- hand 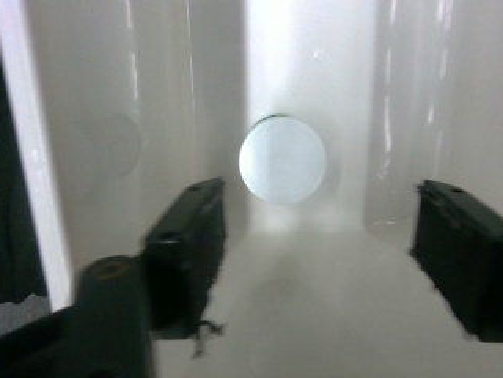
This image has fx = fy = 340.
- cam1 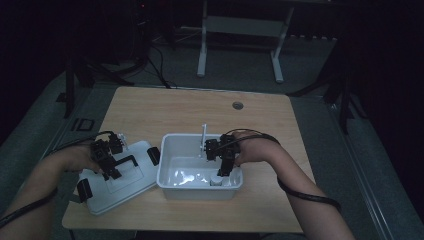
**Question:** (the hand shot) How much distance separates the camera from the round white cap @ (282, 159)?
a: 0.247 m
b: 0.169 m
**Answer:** b

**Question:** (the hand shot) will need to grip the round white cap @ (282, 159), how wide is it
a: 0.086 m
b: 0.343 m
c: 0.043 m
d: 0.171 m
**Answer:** c

